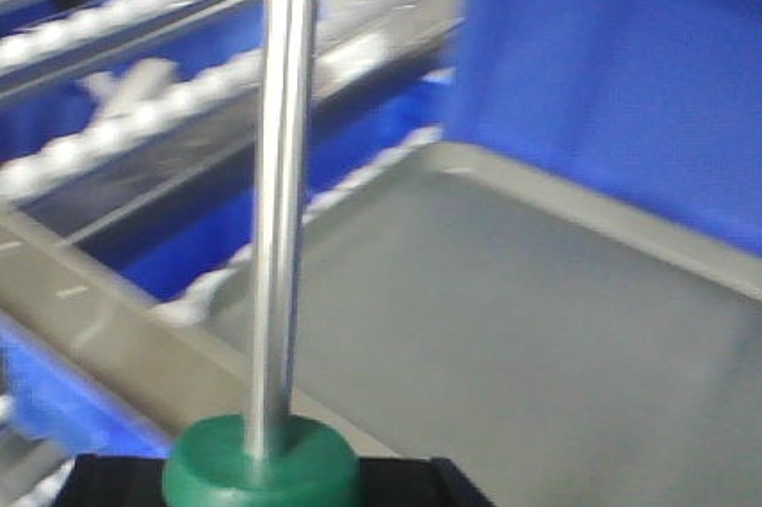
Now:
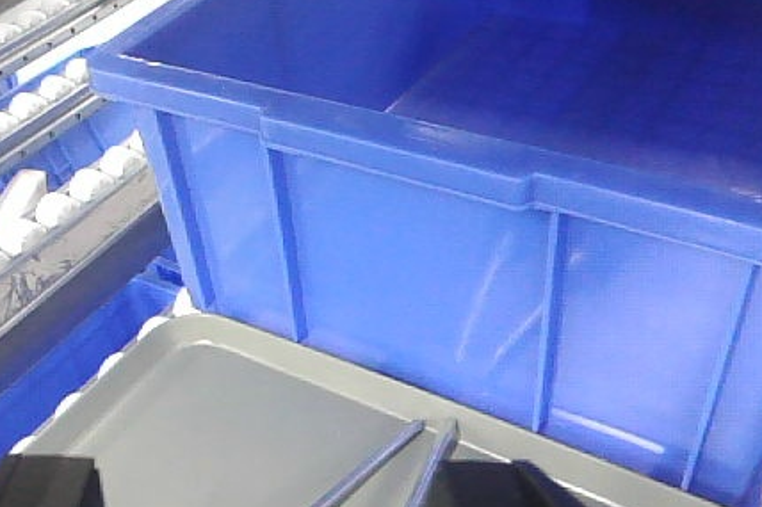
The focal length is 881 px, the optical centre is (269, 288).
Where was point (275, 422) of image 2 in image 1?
[533, 233]
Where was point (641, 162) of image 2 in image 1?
out of view
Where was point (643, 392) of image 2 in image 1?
out of view
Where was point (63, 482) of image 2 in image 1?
on the gripper
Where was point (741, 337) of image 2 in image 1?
out of view
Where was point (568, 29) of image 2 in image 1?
out of view
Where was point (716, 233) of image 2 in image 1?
out of view
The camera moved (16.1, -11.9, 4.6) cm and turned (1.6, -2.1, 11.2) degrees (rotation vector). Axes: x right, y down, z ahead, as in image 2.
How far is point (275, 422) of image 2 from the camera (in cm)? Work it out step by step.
Same point in image 1: (533, 233)
Lens distortion: small
Without the rotation = (533, 233) rotated by (-1.6, 2.1, -11.2) degrees = (554, 203)
Shift in x = 554 − 275 = 279 px
Pixels from centre = 554 − 269 = 285 px
Depth = (focal length × move right − pixels from centre × move ahead) / shift = (881 × 16.1 − 285 × 4.6) / 279 = (14184.1 − 1311) / 279 = 12873.1 / 279 = 46.1 cm
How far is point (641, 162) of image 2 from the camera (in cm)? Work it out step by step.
Same point in image 1: out of view, so can't triangulate
Depth by eye ≈ 59.7 cm
